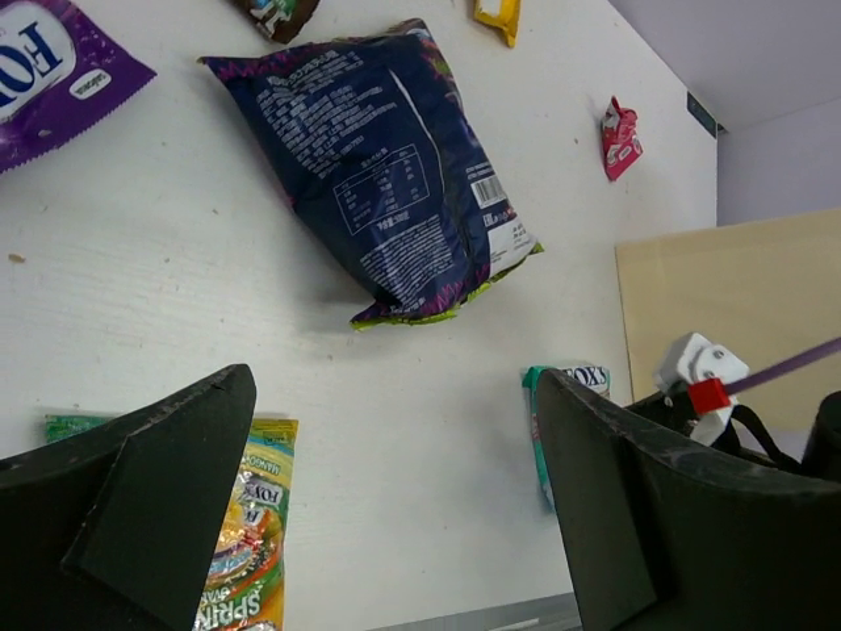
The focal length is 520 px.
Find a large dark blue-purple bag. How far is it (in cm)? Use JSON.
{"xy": [358, 121], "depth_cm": 31.0}
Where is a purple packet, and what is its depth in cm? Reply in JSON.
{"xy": [66, 75], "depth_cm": 26.1}
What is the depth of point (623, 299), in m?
0.613
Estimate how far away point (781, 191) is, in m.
0.808
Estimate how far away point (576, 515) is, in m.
0.112
